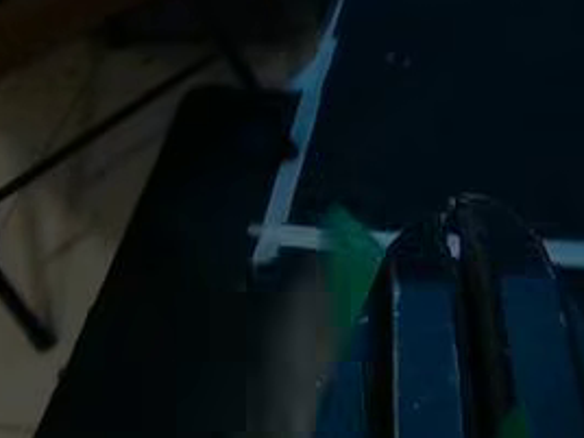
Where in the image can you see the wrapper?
[347, 269]

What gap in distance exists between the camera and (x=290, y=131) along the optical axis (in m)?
1.308

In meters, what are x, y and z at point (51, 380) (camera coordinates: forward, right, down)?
(1.126, -0.281, 0.186)

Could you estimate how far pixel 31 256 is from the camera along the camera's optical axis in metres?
1.252

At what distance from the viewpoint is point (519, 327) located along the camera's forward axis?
7.5 cm

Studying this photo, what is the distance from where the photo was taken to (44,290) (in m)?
1.213

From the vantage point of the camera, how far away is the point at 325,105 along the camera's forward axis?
1.335 m

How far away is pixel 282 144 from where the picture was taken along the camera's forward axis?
129.2 cm

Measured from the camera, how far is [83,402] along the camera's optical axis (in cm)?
107.4

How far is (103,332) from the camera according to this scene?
1137 millimetres

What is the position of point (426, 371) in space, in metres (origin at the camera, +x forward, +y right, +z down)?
(0.075, 0.011, 0.012)

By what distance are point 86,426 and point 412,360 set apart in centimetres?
102.7
